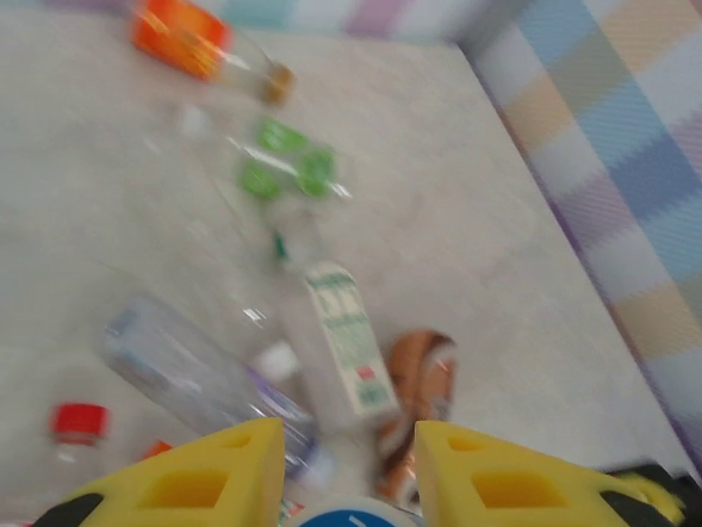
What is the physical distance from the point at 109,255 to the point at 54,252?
3.6 centimetres

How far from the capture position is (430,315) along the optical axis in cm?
48.7

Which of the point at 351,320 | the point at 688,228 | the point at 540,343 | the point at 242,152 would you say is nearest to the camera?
the point at 351,320

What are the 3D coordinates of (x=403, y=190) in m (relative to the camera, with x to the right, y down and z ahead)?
(0.061, -0.085, 0.545)

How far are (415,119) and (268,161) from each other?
0.280 m

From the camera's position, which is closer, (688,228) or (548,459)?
(548,459)

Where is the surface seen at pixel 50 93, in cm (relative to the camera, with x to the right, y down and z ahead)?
(-24.9, -14.1, 38.2)

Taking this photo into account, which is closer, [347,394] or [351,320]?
[347,394]

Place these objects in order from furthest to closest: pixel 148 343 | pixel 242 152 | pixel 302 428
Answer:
pixel 242 152, pixel 302 428, pixel 148 343

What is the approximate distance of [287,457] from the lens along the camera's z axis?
31.3 cm

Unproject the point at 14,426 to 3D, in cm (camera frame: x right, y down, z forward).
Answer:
(-20.7, 10.0, 28.3)

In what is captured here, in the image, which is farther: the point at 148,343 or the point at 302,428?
the point at 302,428

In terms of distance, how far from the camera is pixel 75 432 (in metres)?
0.262

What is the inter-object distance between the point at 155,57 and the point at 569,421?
0.580 metres

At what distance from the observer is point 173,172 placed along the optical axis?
40.8cm

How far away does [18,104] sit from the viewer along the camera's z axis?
365mm

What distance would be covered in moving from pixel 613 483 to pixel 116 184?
398mm

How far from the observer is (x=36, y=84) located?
1.244ft

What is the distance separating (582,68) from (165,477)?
2.464 feet

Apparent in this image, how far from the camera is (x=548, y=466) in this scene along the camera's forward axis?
0.228 ft

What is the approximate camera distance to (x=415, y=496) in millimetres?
355

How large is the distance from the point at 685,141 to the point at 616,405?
0.339 metres

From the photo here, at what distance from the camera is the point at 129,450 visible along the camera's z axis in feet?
1.007
